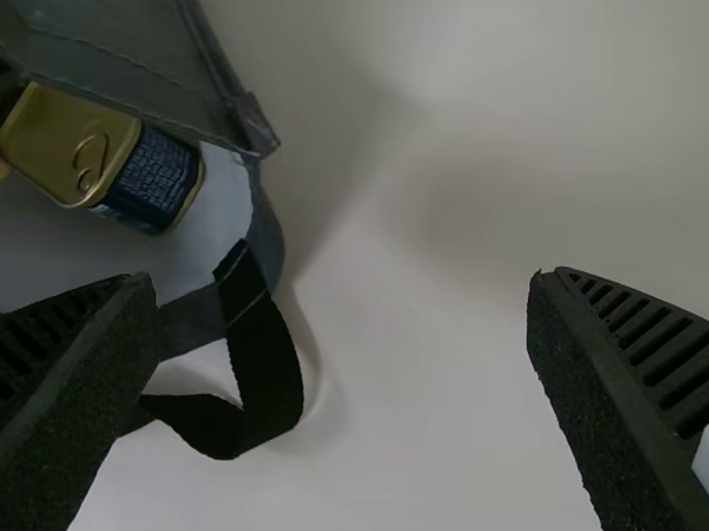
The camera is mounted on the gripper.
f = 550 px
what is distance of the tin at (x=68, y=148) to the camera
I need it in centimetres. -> 25.9
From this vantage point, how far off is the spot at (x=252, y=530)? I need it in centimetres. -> 21.3
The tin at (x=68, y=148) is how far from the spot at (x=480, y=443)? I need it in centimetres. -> 22.4
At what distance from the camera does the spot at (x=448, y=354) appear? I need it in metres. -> 0.197
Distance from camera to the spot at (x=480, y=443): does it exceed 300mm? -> Nope
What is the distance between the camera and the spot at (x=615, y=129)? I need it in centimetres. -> 19.1
